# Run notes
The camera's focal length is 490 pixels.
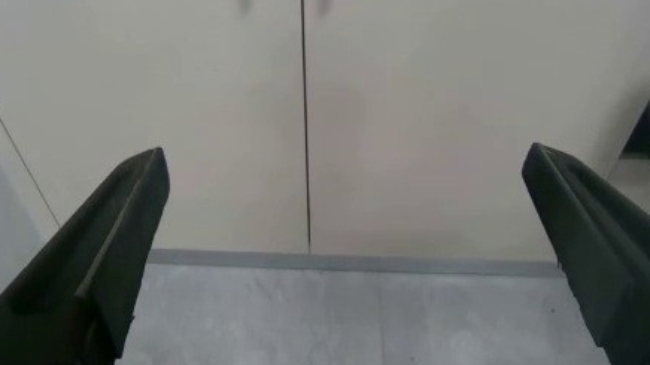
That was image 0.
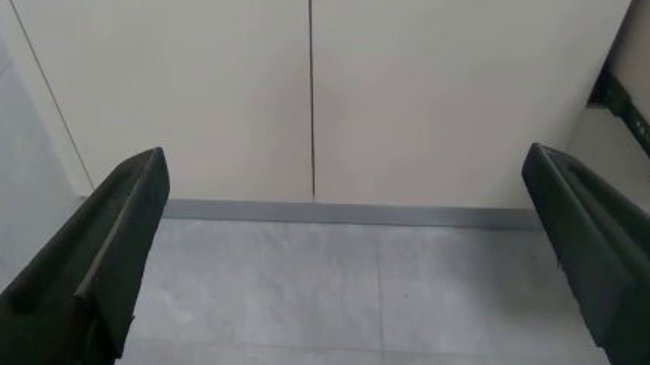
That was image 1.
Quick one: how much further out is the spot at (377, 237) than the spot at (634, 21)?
350 mm

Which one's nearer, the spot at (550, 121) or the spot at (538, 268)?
the spot at (550, 121)

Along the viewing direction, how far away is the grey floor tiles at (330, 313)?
880 mm

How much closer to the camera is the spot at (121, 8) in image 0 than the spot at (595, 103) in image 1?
221 mm

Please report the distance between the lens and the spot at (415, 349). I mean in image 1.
825 mm

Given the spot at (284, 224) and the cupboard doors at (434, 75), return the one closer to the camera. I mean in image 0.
the cupboard doors at (434, 75)

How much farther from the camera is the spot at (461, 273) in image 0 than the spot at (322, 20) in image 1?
258 mm

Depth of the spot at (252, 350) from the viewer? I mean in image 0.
825 mm

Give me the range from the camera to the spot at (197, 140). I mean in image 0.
660 mm

